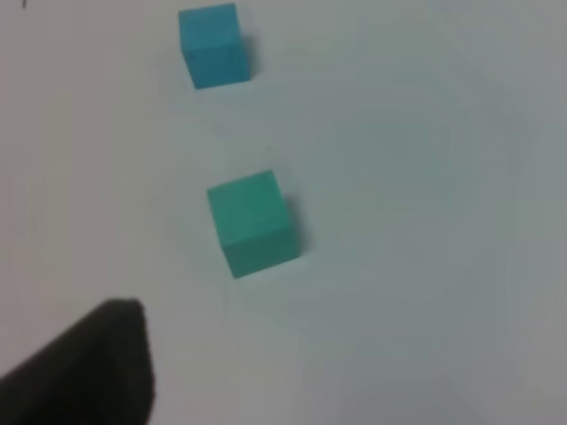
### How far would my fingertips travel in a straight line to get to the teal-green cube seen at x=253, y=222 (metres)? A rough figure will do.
Approximately 0.24 m.

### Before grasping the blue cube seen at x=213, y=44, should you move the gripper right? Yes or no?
No.

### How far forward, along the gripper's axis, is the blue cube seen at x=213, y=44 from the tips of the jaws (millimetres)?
About 330 mm, forward only.

